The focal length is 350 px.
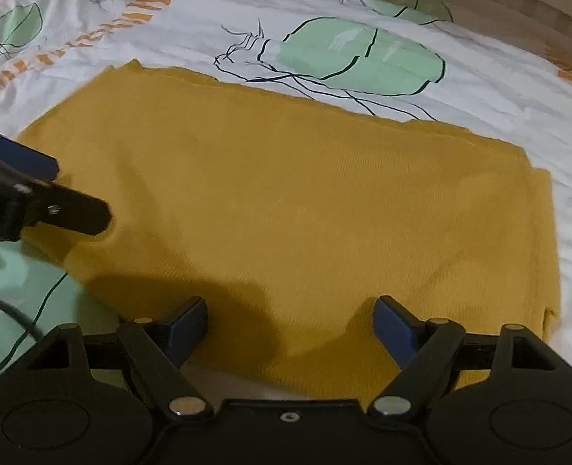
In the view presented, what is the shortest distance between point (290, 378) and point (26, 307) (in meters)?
0.132

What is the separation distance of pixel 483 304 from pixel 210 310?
0.131 meters

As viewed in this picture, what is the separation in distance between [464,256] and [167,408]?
163 mm

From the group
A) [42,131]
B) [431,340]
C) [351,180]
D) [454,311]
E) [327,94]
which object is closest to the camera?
[431,340]

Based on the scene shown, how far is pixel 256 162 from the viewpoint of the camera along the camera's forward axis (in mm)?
221

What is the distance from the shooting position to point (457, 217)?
0.188 m

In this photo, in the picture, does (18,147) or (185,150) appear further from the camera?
(185,150)

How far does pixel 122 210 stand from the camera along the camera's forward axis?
189mm

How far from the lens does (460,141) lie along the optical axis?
24.9cm

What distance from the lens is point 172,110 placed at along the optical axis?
0.267 m

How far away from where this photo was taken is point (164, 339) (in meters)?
0.098

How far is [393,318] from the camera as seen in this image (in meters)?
0.112

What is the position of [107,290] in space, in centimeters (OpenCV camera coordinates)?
(-8.6, 2.8, 15.1)

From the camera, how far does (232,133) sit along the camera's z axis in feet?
0.800

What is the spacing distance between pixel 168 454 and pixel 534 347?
0.284ft

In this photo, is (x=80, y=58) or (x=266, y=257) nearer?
(x=266, y=257)

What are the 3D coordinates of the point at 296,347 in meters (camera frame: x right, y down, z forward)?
(0.004, 0.048, 0.138)

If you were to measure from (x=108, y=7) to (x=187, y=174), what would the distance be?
63.8 centimetres

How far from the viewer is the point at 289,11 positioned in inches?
19.13

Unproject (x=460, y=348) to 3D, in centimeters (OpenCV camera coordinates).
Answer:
(4.7, 3.2, 8.2)

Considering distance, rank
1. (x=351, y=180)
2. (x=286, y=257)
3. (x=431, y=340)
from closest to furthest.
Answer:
(x=431, y=340), (x=286, y=257), (x=351, y=180)

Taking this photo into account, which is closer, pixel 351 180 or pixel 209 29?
pixel 351 180

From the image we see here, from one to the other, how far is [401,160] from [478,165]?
0.206ft
